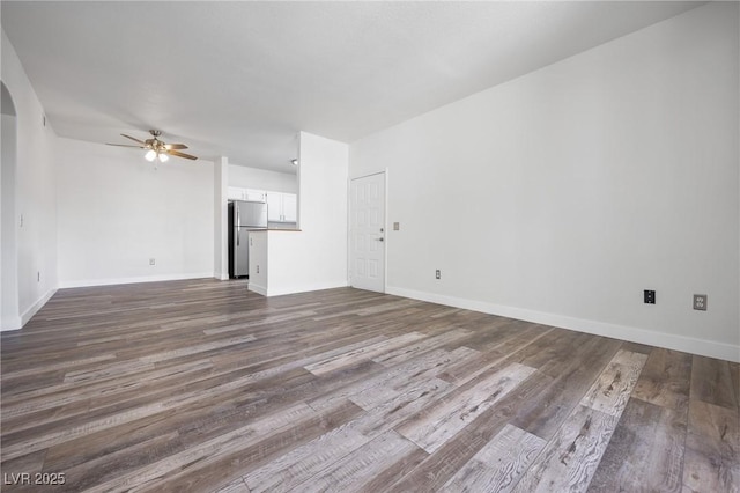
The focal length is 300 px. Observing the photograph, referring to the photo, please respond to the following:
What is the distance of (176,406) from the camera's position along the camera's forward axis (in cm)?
149

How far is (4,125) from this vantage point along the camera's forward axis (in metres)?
2.76

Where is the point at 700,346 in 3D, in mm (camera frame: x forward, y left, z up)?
(2189, -2410, -730)

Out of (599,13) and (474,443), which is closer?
(474,443)

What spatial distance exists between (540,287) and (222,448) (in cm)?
295

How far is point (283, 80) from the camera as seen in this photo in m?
3.20

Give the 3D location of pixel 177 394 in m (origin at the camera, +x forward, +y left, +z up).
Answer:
(1.61, 1.03, -0.79)

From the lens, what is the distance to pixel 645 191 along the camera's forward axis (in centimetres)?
241

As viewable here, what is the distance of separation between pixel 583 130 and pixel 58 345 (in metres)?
4.75

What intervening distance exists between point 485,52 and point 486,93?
741mm

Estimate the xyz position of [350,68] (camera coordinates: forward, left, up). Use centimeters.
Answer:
(299, 19, 177)

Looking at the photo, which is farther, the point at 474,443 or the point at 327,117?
the point at 327,117

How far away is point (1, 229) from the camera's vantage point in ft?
8.93

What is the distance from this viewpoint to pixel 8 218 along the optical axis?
9.01 ft

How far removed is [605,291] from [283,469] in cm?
285

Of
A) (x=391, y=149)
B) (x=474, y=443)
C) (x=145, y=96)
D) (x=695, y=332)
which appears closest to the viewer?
(x=474, y=443)

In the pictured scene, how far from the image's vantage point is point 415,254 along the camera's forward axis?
166 inches

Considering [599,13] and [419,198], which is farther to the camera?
[419,198]

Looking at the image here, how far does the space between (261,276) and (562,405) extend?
4.04m

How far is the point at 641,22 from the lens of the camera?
92.4 inches

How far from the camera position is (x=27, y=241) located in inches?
123

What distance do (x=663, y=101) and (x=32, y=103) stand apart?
243 inches

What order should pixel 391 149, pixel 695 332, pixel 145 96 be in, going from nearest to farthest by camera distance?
pixel 695 332
pixel 145 96
pixel 391 149
